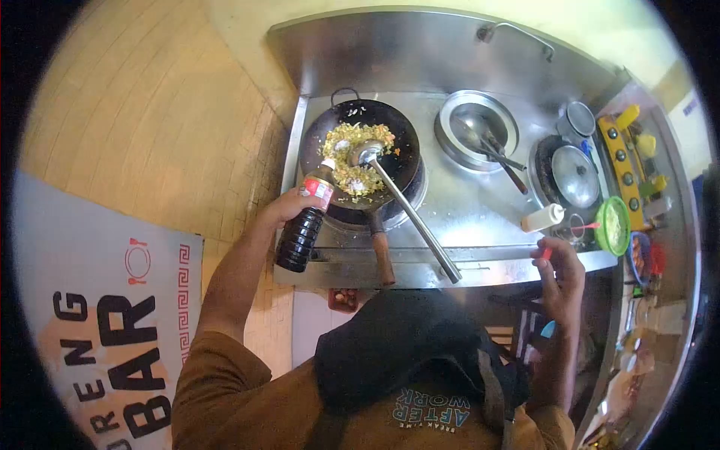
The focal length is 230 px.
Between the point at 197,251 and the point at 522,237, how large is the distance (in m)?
1.078

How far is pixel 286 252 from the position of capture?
1.546 ft

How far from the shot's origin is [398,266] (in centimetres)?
65.6

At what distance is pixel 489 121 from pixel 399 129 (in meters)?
0.353

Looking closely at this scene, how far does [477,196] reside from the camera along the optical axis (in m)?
0.704

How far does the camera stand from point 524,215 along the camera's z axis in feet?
2.174

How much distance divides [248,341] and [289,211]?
0.741m

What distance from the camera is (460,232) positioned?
683 mm

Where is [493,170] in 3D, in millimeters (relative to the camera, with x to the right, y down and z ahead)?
(449, -185, 715)

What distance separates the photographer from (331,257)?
0.743 m

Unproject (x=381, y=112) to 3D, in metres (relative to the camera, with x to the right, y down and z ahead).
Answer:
(0.050, -0.353, 0.683)

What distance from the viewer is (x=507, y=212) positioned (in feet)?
2.223

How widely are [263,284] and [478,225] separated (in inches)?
36.99

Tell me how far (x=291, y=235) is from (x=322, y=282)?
936mm

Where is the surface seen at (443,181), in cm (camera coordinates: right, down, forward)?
(25.9, -13.6, 73.1)

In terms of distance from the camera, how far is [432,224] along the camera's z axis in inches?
27.50

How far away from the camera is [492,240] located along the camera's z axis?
26.38 inches
